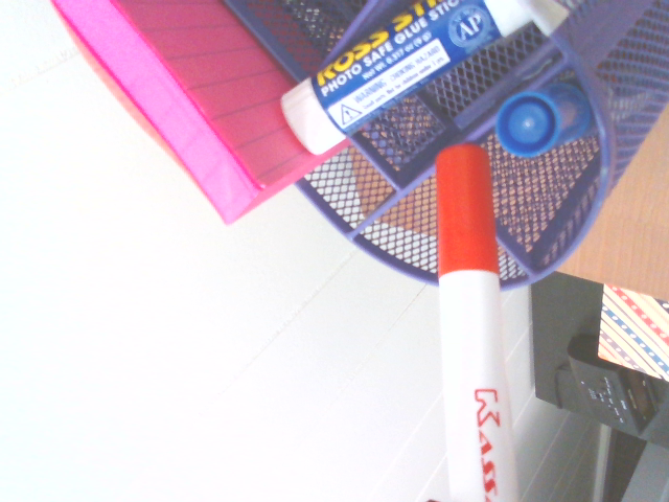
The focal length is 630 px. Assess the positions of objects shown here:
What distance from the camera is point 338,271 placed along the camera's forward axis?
44.9 centimetres

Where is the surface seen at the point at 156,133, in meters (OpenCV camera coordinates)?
(-0.045, -0.028, 0.159)

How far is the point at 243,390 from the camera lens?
405mm

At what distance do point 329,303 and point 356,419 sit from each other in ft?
0.465

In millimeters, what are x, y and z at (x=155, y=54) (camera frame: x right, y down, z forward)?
(-42, -45, 150)

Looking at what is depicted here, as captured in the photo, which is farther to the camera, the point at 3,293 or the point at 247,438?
the point at 247,438

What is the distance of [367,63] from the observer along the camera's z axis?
0.180 m

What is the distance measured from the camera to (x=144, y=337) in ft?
1.076

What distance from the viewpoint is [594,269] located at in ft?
1.025

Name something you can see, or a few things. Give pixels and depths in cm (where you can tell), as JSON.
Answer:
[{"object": "blue-capped pen", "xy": [528, 121]}, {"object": "holder", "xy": [572, 200]}, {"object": "pink notepad", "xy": [189, 94], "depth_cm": 15.4}, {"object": "glue stick", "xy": [418, 62], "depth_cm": 17.7}, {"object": "marker", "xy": [473, 346]}]

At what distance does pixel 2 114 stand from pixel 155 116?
12.1cm

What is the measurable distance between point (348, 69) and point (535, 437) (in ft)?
3.398

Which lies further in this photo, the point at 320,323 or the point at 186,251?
the point at 320,323

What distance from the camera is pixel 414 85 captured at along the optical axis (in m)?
0.182

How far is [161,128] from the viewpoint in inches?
6.21

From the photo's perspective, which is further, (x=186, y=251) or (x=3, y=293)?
(x=186, y=251)

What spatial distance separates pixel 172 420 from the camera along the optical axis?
36.3 cm

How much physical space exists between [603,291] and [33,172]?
59.7 cm
